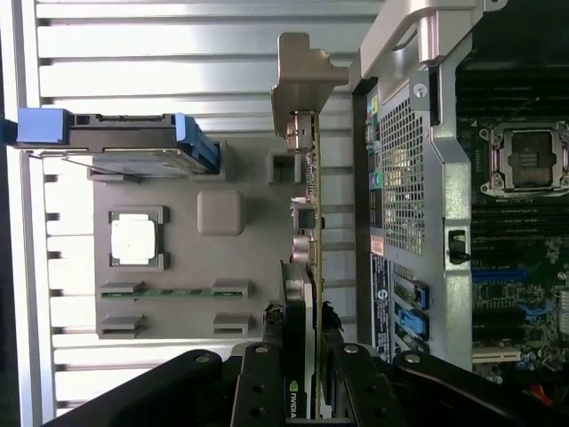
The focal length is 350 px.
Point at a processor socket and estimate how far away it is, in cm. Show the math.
Pixel: (528, 151)
Endpoints: (524, 122), (525, 196)
Apparent span = sqrt((525 - 524)^2 + (196 - 122)^2) = 74 px
True span: about 7.5 cm
Distance = focal length * true span / apparent span = 350 * 7.5 / 74 = 35.5 cm
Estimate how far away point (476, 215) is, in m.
0.354
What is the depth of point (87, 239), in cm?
36.5
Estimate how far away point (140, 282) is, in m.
0.357
